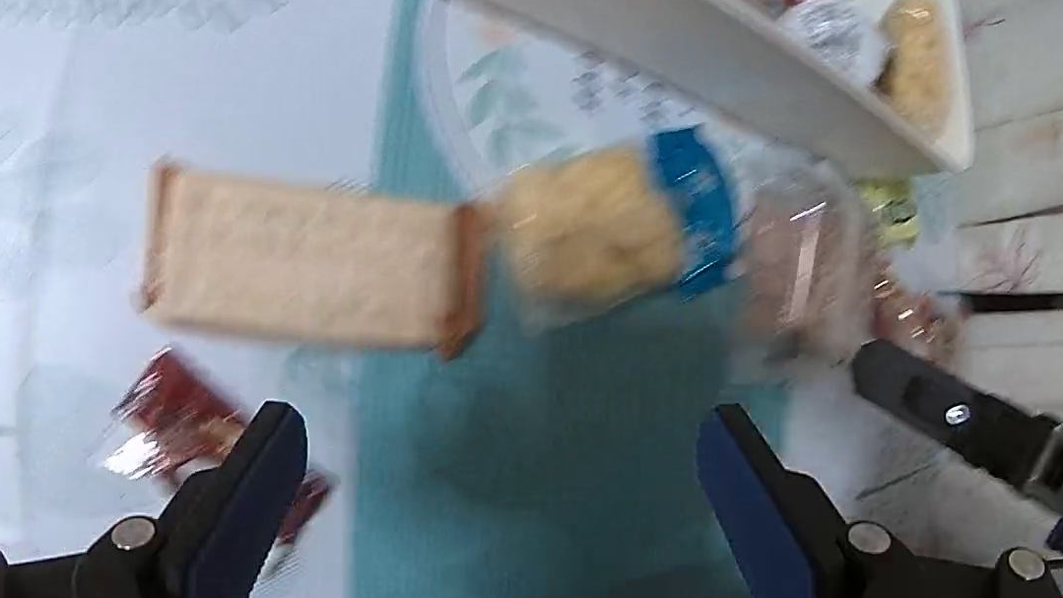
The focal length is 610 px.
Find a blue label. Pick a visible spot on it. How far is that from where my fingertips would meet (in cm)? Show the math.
Where the fingertips would meet: pixel (494, 413), depth ≈ 13.1 cm
Blue label: pixel (693, 179), depth ≈ 26.2 cm
Ahead = object depth − fingertip depth = 26.2 − 13.1 = 13.1 cm
Right of the fingertips ≈ 8.9 cm
Down from the fingertips ≈ -6.9 cm
Total distance = √(ahead² + right² + down²) = √(13.1² + 8.9² + (-6.9)²) = 17.3 cm
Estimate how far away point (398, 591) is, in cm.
22.2
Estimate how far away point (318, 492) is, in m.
0.215
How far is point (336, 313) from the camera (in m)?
0.210
